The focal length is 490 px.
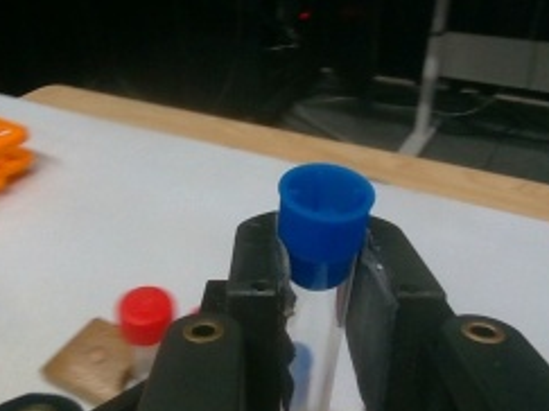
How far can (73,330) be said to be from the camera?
0.330 m

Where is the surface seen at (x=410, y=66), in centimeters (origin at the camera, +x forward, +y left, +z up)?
(209.8, -56.8, 58.2)

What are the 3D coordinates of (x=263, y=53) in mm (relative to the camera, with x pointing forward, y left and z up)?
(1774, 41, 542)

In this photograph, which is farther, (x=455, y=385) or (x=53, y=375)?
(x=53, y=375)

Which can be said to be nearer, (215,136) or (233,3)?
(215,136)

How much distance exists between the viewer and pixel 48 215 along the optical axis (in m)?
0.442

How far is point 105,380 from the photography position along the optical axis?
19.7 centimetres

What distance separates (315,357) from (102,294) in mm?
296

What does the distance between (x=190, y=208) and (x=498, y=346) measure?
0.395m

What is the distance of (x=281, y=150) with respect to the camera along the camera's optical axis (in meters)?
0.564

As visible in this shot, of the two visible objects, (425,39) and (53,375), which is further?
(425,39)

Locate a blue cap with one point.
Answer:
(324,229)

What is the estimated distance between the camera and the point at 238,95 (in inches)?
68.27

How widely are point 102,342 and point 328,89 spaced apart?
212.2 cm

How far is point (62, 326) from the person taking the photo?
334mm

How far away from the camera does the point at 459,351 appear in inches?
2.55

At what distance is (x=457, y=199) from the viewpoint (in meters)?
0.478

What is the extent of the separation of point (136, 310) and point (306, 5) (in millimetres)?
2153
